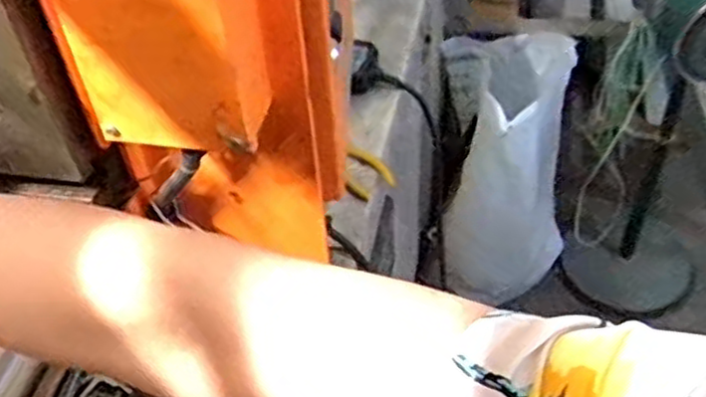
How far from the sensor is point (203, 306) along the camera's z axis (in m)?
0.317

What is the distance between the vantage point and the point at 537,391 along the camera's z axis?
0.267m

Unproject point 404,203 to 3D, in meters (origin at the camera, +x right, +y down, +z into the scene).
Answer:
(0.103, 0.010, 1.469)

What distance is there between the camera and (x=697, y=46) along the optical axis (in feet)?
3.760

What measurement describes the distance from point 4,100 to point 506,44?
1.234 metres

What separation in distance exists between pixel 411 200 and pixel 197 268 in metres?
1.175

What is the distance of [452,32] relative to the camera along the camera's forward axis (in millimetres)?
1582

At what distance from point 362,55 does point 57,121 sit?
596 millimetres

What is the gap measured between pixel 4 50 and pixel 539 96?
127.2 cm

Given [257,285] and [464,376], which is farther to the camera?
[257,285]

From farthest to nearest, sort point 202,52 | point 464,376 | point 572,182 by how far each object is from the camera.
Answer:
point 572,182 > point 202,52 > point 464,376

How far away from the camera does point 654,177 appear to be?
1.733 m

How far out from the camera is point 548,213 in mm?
1570

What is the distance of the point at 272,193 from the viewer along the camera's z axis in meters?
0.606

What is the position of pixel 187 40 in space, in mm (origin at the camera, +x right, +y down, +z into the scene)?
(-99, -95, 442)

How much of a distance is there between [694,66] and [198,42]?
38.81 inches

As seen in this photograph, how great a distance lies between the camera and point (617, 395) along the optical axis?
254 mm

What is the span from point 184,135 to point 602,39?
1.360 meters

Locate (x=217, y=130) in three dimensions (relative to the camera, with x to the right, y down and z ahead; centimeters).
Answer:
(-8.9, -4.5, 48.7)

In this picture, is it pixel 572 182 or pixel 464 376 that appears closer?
pixel 464 376

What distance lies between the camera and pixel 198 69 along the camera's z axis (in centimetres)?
45.6

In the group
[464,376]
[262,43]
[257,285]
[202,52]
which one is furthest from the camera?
[262,43]

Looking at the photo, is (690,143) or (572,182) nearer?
(690,143)
